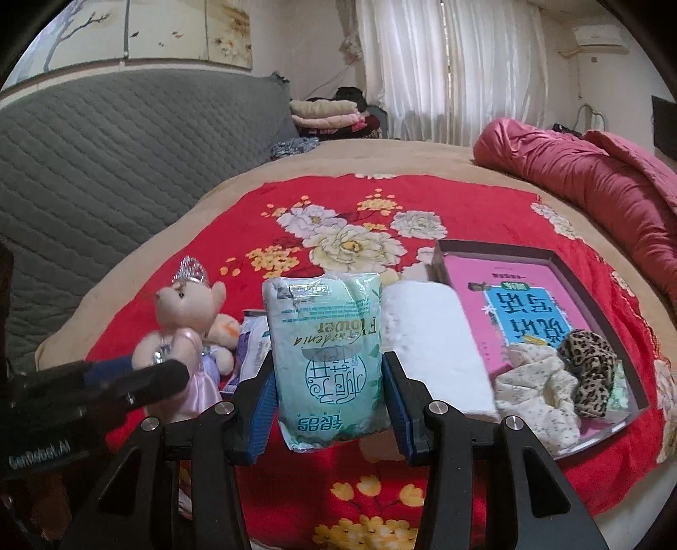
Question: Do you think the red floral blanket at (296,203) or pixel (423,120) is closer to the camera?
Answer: red floral blanket at (296,203)

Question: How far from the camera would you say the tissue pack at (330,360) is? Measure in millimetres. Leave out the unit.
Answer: 101

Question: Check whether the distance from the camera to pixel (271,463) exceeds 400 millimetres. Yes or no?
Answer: No

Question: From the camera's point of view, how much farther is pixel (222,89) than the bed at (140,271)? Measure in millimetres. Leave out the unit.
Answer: 428

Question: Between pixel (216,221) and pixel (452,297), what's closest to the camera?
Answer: pixel (452,297)

